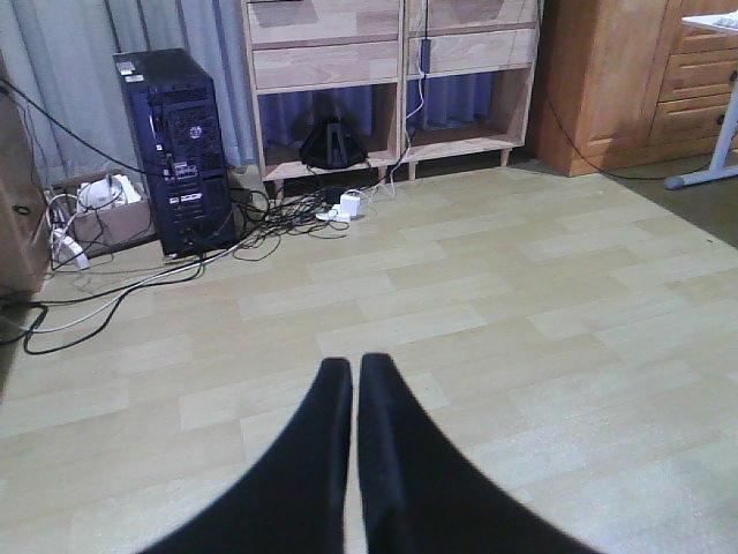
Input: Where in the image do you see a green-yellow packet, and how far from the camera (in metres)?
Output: I don't see a green-yellow packet.
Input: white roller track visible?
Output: No
Input: Where in the image do you see a shelf, and how far from the camera (in metres)?
Output: [328, 64], 2.11m
